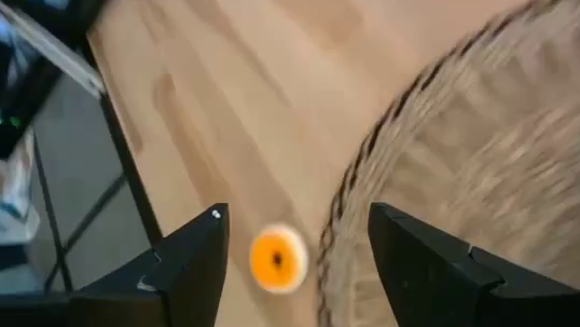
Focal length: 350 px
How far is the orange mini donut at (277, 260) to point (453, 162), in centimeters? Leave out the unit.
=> 14.2
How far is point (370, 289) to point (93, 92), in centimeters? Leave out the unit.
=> 41.7
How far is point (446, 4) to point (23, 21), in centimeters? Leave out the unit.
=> 46.7
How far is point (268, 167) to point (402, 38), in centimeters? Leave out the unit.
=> 13.6
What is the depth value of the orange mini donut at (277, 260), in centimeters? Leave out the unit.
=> 26.7
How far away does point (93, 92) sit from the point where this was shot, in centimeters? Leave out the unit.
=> 44.5
